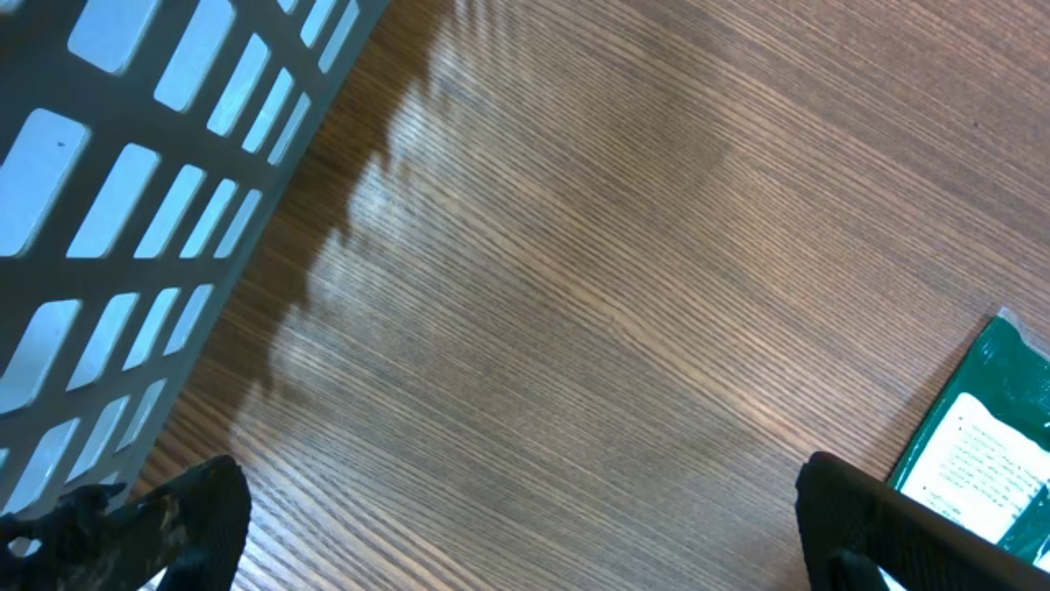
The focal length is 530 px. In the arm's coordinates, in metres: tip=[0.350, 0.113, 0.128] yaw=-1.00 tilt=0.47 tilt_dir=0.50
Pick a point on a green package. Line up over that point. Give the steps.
Green package: pixel (972, 470)
Where the gripper would land: (514, 376)
Gap right in the image ≈ 0.205 m
Gap up in the image ≈ -0.041 m
Image right, in the arm's axes = (cos(yaw), sin(yaw)) = (cos(-1.00), sin(-1.00)) = (0.540, -0.841)
Image up, in the arm's axes = (-sin(yaw), cos(yaw)) = (0.841, 0.540)
Move = gap right × image right + gap up × image up = 0.205 × (0.540, -0.841) + (-0.041) × (0.841, 0.540) = (0.076, -0.195) m
New position = tip + move = (0.350, 0.113) + (0.076, -0.195) = (0.426, -0.082) m
Distance to move = √(0.076² + (-0.195)²) = 0.209 m
Lined up to begin with (within 0.02 m)? 0.209 ≥ 0.02, so no
